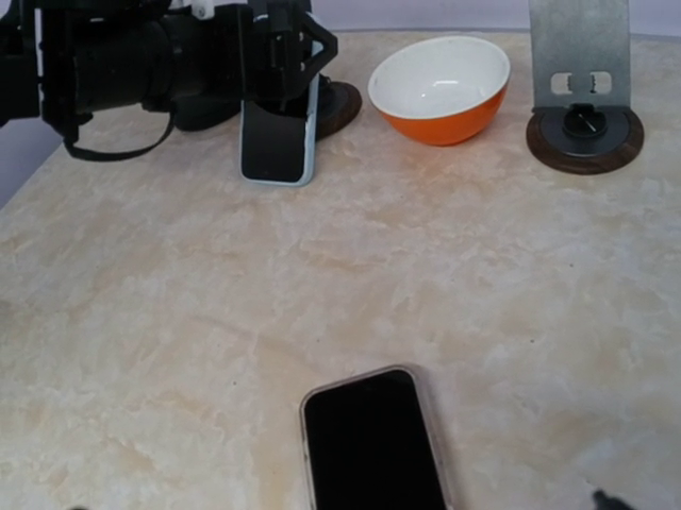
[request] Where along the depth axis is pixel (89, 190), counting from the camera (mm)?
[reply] 590 millimeters
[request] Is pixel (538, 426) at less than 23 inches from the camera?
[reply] yep
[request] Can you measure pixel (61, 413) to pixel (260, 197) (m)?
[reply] 0.249 meters
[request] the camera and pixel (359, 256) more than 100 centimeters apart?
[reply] nope
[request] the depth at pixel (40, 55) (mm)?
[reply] 272 millimeters
